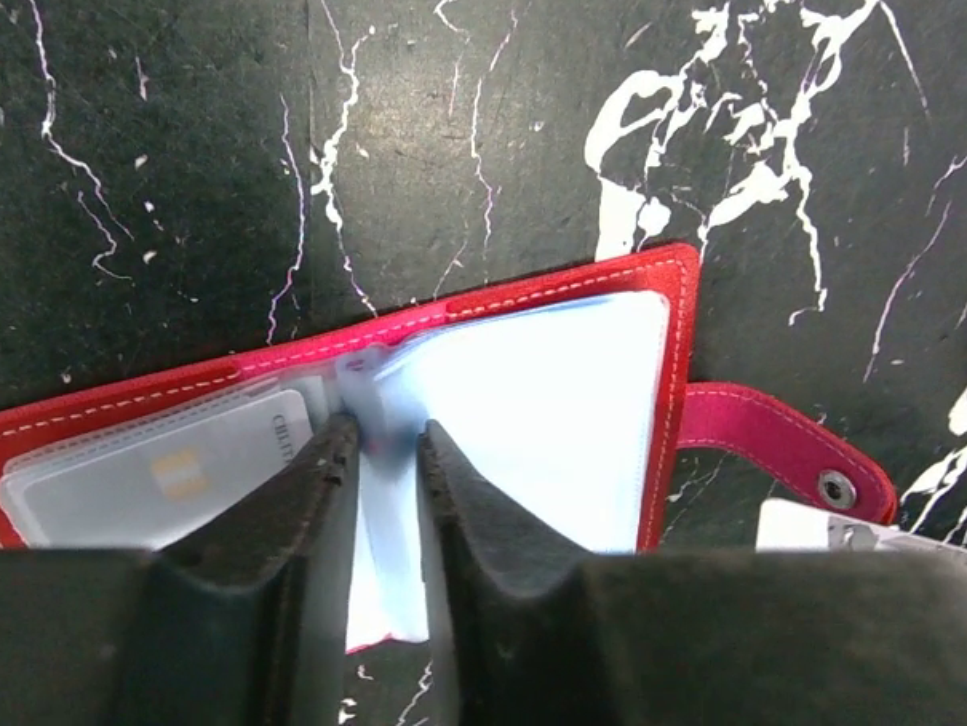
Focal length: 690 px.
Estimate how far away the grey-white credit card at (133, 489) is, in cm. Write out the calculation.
Physical size ≈ 5.9 cm
Edges: (15, 526), (310, 436)
Size in the image = √((310 - 15)² + (526 - 436)²) = 308 px
Distance = focal length · physical size / size in the image = 690 · 5.9 / 308 = 13.2 cm
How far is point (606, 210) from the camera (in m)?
0.140
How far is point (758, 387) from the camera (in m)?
0.184
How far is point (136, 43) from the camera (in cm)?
10.2
